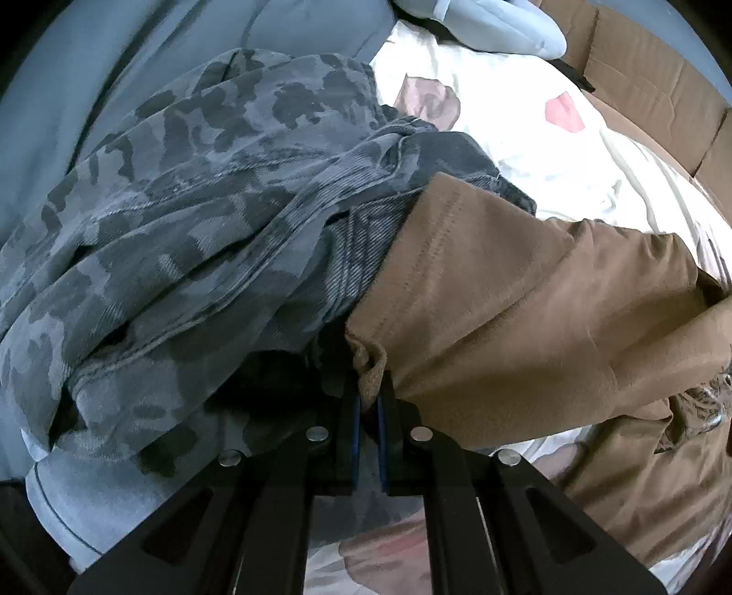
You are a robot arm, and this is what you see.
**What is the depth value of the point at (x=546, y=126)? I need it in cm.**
20.4 cm

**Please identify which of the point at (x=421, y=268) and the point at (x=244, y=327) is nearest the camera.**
The point at (x=244, y=327)

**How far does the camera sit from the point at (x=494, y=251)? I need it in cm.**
12.2 cm

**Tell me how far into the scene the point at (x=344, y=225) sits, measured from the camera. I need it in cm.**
12.7 cm

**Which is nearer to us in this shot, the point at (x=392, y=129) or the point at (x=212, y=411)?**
The point at (x=212, y=411)

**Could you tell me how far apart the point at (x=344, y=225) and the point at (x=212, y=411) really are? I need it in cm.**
11.3 cm

